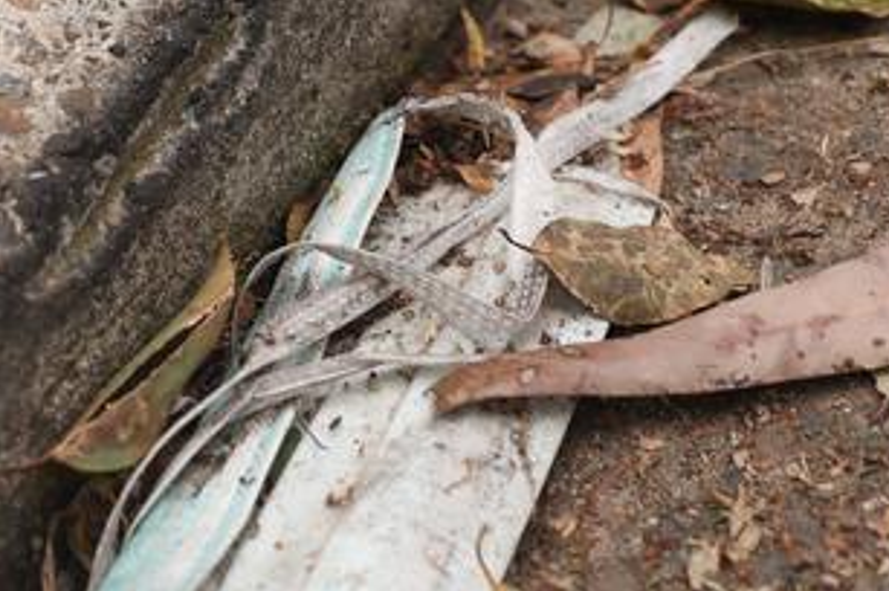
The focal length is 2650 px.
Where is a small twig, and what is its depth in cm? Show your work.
Position in the image: (777, 53)
Edges: (687, 79), (887, 36)
Span in the image = sqrt((887 - 687)**2 + (79 - 36)**2) = 205 px
Physical span ~ 6.0 cm
Depth = focal length * physical span / span in the image = 2650 * 6.0 / 205 = 77.6 cm
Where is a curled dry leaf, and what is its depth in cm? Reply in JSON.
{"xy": [847, 308], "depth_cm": 68.3}
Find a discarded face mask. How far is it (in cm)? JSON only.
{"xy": [334, 543], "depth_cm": 64.0}
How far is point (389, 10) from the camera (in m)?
0.757
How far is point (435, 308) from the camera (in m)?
0.681
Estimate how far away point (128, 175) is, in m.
0.667
